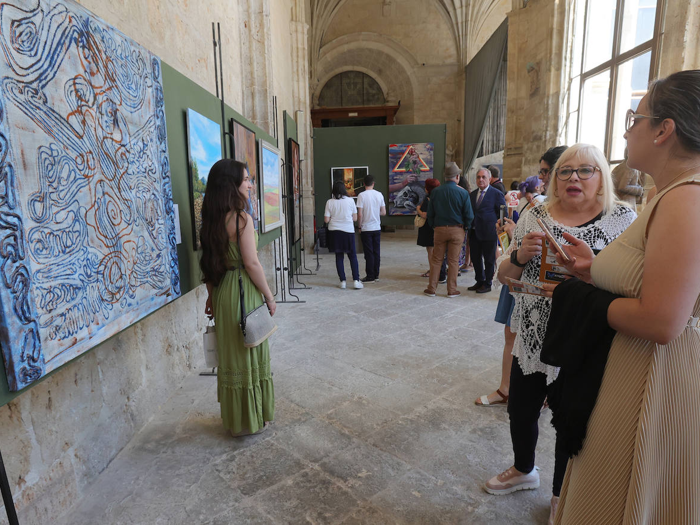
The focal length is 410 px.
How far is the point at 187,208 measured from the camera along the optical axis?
10.1 ft

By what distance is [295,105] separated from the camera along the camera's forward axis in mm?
10042

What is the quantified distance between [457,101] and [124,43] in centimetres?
1594

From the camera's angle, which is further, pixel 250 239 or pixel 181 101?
pixel 181 101

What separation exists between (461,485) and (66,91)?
2.65m

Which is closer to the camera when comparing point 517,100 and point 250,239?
point 250,239

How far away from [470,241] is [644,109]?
5.61m

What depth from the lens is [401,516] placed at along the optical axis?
200cm

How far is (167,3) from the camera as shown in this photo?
315cm

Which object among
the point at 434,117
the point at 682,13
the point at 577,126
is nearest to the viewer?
the point at 682,13

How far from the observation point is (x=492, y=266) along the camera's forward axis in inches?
255

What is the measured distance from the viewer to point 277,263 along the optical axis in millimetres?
6524

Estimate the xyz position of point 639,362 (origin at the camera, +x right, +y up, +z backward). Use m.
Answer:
(0.78, -0.27, -1.10)

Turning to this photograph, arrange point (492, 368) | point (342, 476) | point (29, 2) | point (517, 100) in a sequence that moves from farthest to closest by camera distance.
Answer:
point (517, 100) → point (492, 368) → point (342, 476) → point (29, 2)

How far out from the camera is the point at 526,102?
9.86 meters

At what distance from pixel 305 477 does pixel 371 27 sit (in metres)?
17.8

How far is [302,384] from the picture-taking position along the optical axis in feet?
11.2

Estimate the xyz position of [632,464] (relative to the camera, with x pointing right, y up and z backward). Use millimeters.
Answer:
(765, -548, -1099)

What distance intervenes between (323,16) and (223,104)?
14.6 m

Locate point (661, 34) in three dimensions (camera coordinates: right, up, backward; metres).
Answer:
(4.52, 3.31, -5.87)

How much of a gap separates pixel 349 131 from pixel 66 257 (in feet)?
33.3

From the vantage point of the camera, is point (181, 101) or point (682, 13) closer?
point (181, 101)

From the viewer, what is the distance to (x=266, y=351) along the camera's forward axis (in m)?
2.67
